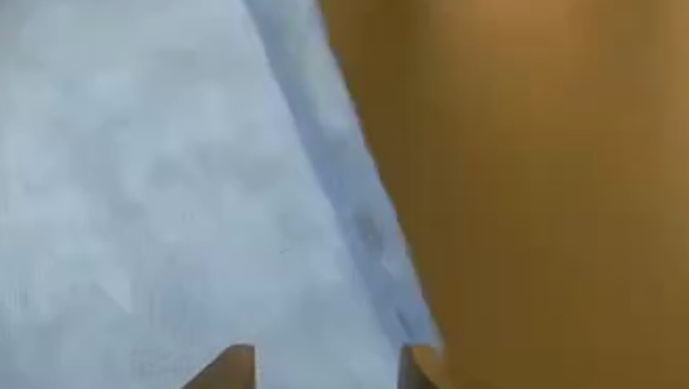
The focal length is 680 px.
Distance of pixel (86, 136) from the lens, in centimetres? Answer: ~21.2 cm
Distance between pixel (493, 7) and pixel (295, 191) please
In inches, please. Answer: ~4.2 in
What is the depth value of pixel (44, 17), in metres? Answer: ~0.247 m
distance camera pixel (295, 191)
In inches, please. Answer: ~7.9 in
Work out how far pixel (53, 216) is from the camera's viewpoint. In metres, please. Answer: ~0.193 m
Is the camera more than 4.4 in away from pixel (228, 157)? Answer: yes
